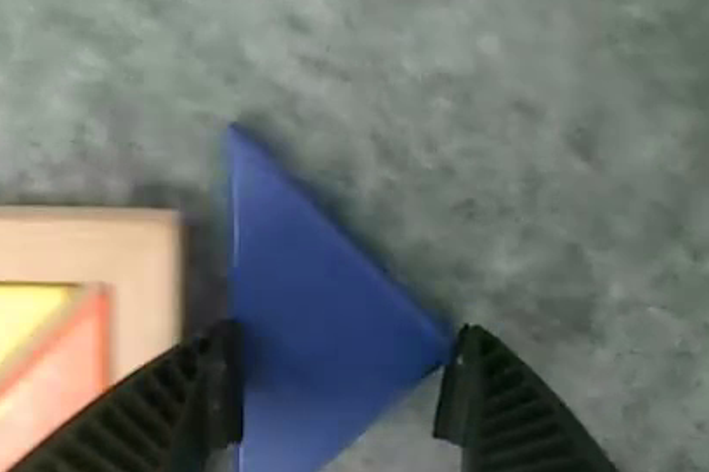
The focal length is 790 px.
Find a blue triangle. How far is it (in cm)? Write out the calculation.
Position in the image: (338, 342)
Opposite edges: (241, 328), (438, 322)
Size in the image = sqrt((438 - 241)^2 + (328 - 322)^2) = 197 px
Actual size: about 2.9 cm
Depth = focal length * actual size / size in the image = 790 * 2.9 / 197 = 11.6 cm
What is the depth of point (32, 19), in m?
0.12
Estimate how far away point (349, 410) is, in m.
0.12
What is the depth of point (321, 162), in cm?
12.0
